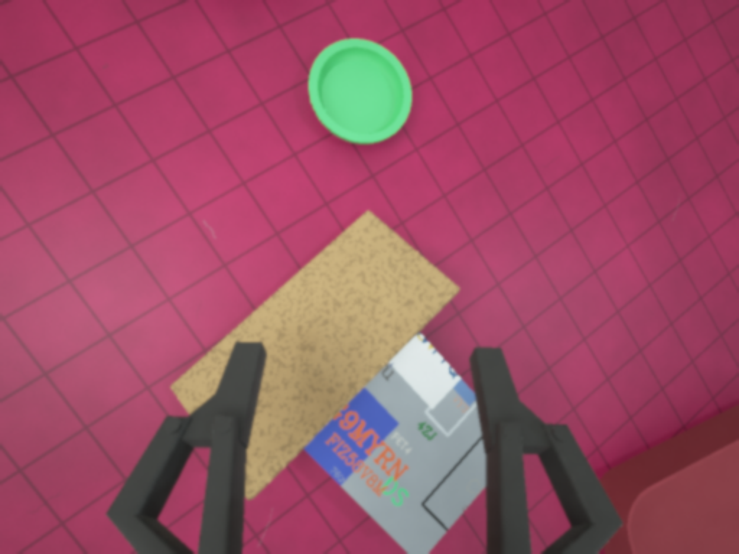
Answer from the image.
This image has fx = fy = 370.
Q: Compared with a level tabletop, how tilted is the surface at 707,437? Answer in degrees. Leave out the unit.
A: 90
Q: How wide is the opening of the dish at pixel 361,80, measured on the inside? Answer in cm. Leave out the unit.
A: 5.1
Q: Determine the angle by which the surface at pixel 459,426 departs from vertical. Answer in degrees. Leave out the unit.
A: 90
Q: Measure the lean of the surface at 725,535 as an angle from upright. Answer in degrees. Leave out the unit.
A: 90
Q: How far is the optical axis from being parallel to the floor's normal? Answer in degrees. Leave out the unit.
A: 13
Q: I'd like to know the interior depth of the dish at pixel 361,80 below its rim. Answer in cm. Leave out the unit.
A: 0.8
